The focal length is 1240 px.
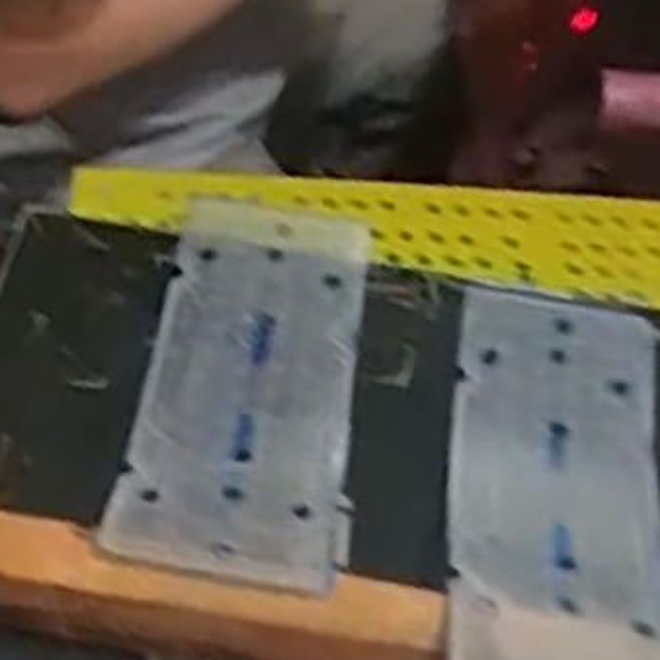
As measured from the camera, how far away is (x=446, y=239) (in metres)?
0.768

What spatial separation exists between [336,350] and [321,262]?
6.5 cm

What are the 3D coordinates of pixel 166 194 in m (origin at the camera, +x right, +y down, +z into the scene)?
(-0.100, -0.083, 0.759)

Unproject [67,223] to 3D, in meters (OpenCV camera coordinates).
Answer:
(-0.153, -0.062, 0.719)

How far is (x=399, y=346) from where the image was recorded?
0.693 m

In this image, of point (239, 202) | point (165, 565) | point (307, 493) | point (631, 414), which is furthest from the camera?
point (239, 202)

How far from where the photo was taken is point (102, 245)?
2.325 feet

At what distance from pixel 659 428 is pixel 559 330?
0.077 m

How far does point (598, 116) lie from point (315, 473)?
0.454m

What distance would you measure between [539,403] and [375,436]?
0.091 meters

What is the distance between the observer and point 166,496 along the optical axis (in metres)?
0.582

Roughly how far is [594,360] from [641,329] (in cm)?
3.3

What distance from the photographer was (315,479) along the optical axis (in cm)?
60.2

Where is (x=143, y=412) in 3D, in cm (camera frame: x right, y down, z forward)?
(-9.5, 4.2, 62.6)

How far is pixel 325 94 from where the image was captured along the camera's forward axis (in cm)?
142.3

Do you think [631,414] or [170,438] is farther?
[631,414]

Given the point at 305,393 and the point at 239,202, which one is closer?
the point at 305,393

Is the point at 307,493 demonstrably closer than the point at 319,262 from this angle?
Yes

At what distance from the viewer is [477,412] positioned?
657 millimetres

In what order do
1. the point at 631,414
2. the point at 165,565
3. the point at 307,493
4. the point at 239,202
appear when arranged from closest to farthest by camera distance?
the point at 165,565, the point at 307,493, the point at 631,414, the point at 239,202

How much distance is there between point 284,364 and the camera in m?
0.659

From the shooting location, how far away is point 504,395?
673 mm

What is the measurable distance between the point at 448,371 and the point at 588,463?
0.088 meters
